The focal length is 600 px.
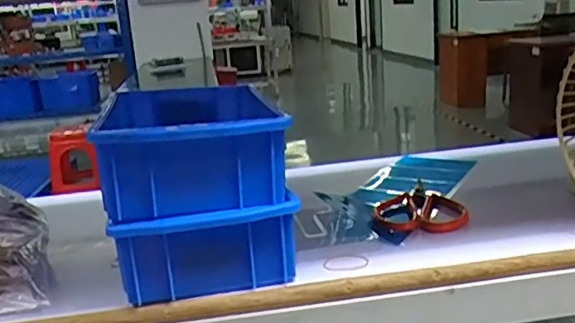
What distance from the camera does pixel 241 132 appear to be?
0.389m

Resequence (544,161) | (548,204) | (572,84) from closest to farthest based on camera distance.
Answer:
1. (572,84)
2. (548,204)
3. (544,161)

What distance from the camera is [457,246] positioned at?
0.479 metres

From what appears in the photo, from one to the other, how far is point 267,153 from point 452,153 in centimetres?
38.8

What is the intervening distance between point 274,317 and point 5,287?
0.635 ft

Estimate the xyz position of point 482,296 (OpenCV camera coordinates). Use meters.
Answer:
(0.147, 0.102, 0.451)

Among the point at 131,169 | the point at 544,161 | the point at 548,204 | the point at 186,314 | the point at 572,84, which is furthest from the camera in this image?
the point at 544,161

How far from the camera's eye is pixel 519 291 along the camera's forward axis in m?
0.453

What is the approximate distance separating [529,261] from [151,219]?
0.918ft

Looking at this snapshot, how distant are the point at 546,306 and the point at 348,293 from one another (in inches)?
6.10

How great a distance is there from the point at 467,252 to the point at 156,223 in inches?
9.73

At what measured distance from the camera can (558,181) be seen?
0.598 metres

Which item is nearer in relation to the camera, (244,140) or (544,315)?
(244,140)

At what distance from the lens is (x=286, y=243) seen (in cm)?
42.8

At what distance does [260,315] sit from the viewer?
1.412 feet

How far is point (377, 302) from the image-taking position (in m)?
0.439

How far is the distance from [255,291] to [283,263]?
0.028 meters

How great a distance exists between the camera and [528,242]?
481mm

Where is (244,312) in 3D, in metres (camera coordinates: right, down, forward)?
(-0.031, 0.109, 0.429)

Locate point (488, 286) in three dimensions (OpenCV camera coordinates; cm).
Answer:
(15.1, 9.4, 45.0)

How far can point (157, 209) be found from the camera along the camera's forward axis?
39.9cm

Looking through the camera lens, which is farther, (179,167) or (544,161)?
(544,161)
